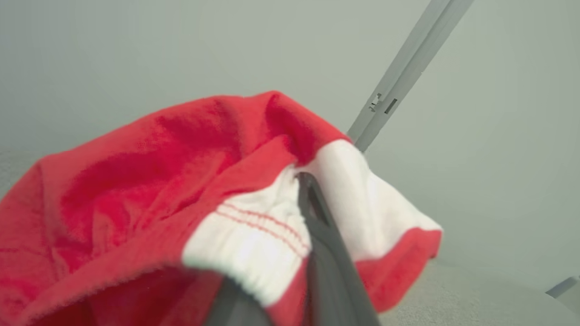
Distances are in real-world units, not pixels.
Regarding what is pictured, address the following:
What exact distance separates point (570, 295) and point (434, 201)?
725 millimetres

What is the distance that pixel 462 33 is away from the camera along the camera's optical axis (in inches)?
20.49

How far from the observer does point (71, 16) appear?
480 mm

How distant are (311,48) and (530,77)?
1.408 feet

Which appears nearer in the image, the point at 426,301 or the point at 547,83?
the point at 426,301

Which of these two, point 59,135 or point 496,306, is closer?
point 496,306

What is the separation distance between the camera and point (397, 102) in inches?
23.17

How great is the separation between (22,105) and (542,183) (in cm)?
117.5

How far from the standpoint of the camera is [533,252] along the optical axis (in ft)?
2.803

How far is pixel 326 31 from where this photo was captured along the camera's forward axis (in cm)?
50.7

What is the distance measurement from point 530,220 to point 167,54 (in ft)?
3.152

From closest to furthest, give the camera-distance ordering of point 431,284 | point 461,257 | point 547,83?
point 431,284 < point 547,83 < point 461,257

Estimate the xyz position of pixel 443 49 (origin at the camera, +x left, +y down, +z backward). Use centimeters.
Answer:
(-27.7, -20.5, -53.6)

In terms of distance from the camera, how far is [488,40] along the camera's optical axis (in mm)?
528

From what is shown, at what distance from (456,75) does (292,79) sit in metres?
0.311

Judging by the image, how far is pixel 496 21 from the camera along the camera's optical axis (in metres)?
0.511

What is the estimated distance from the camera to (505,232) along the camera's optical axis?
803 mm

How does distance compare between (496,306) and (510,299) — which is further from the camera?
(510,299)

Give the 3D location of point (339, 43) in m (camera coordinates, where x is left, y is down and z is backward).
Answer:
(-0.087, -0.210, -0.519)

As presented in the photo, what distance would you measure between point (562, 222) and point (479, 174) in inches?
13.10

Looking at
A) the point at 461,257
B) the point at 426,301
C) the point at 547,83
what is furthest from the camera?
the point at 461,257

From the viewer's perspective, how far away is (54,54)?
0.515 m

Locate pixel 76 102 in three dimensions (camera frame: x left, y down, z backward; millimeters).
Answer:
(426, -121, -568)
